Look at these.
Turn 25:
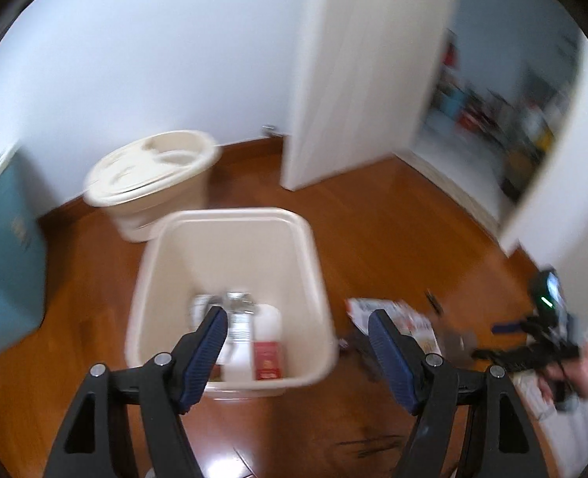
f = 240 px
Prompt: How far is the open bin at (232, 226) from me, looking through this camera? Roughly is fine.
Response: 33 cm

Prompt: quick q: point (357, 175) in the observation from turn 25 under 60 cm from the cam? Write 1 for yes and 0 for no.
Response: 0

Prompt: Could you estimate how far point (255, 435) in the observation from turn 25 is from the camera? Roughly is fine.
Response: 31 cm

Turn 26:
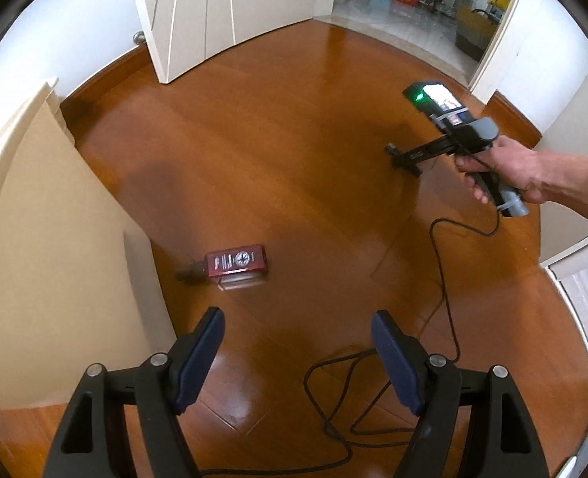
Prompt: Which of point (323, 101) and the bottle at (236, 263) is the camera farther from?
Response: point (323, 101)

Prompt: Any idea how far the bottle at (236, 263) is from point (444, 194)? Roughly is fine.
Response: 36 cm

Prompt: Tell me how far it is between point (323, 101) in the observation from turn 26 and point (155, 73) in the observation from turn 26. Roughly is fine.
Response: 51 cm

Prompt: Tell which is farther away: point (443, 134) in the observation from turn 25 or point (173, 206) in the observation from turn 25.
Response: point (443, 134) in the observation from turn 25

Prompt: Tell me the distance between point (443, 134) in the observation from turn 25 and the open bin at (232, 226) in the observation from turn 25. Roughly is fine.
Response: 254 cm

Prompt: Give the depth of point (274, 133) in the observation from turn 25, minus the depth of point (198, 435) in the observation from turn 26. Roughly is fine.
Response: 69 cm

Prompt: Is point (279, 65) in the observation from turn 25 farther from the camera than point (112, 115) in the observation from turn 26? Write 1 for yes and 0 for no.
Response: 1

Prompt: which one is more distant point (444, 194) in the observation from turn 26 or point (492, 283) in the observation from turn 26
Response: point (444, 194) in the observation from turn 26

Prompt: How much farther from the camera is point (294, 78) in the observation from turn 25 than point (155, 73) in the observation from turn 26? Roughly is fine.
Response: 27 cm

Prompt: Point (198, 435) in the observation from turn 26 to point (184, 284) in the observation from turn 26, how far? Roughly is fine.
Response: 19 cm

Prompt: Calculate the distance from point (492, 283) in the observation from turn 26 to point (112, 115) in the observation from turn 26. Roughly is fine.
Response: 89 cm

